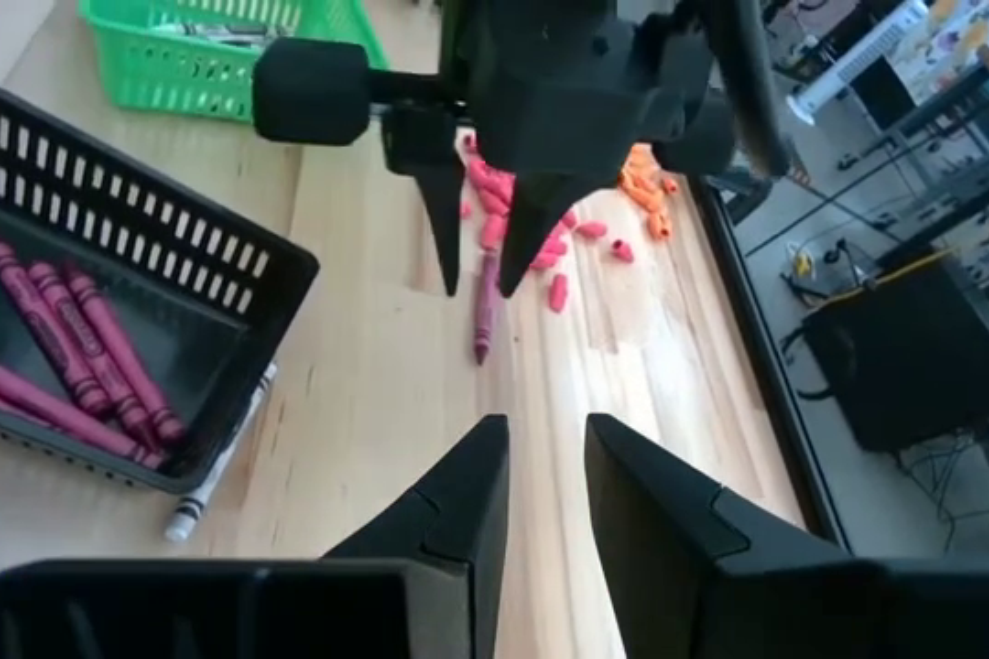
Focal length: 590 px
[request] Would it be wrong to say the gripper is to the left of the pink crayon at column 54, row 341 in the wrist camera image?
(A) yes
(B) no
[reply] (A) yes
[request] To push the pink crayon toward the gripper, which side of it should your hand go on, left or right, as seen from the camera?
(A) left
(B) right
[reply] (A) left
